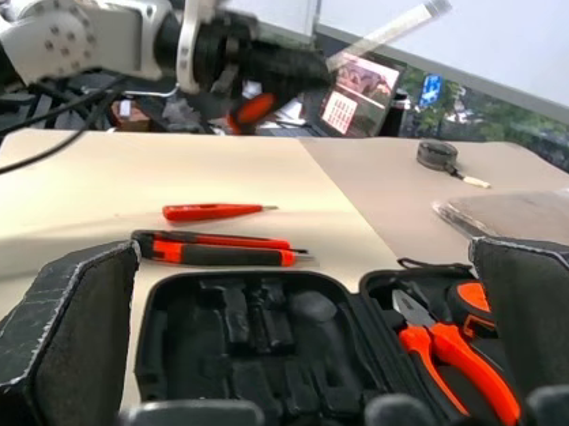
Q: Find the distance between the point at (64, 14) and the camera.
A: Maybe 35.8 cm.
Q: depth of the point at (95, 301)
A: The point at (95, 301) sits about 7.4 cm away.
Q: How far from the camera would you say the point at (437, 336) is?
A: 34.8 cm from the camera.
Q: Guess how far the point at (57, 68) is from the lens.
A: I'd say 37.0 cm.
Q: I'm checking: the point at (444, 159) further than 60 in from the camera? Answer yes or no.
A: no
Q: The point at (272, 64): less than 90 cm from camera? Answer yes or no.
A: yes
